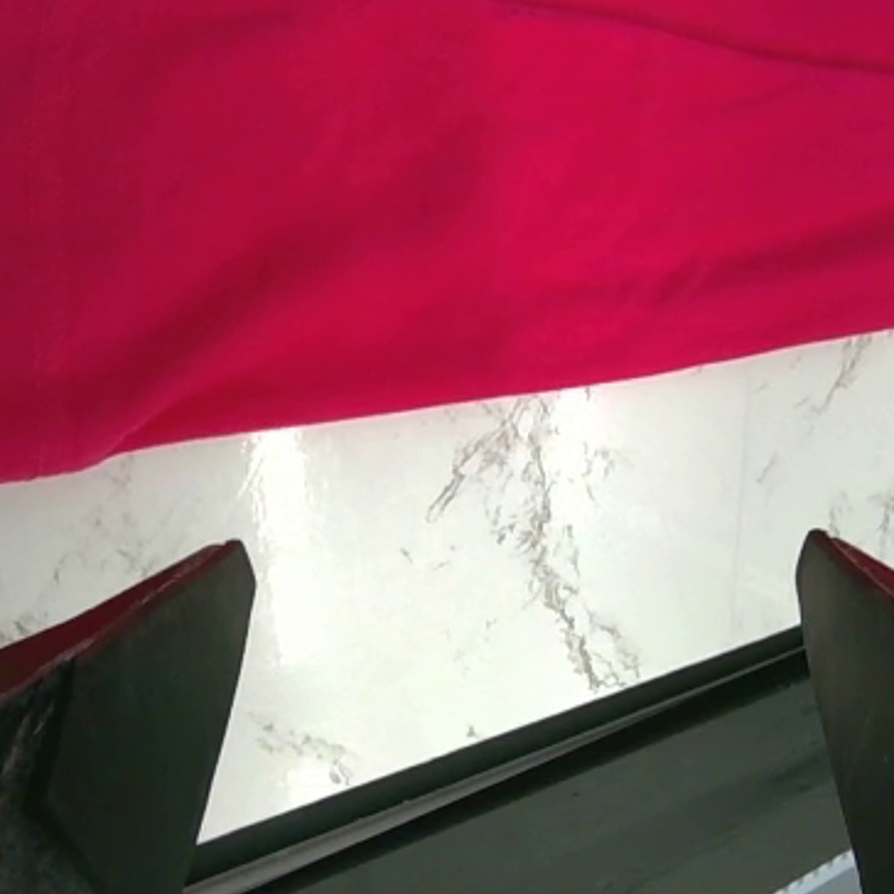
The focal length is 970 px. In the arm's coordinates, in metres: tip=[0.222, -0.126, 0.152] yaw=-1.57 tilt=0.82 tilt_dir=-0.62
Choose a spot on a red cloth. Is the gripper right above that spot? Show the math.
Red cloth: at (256, 136)
Going straight down, the gripper lands at: (253, 402)
Error right in the image ~ 0.005 m
Error up in the image ~ 0.071 m
Image right, in the arm's axes = (cos(yaw), sin(yaw)) = (cos(-1.57), sin(-1.57)) = (0.001, -1.000)
Image up, in the arm's axes = (-sin(yaw), cos(yaw)) = (1.000, 0.001)
Move = error right * image right + error up * image up = 0.005 * (0.001, -1.000) + 0.071 * (1.000, 0.001) = (0.071, -0.005) m
New position = tip + move = (0.222, -0.126) + (0.071, -0.005) = (0.293, -0.131) m
Length of the move = sqrt(0.071**2 + (-0.005)**2) = 0.071 m
Lined up (within 0.02 m)? 0.071 >= 0.02, so no
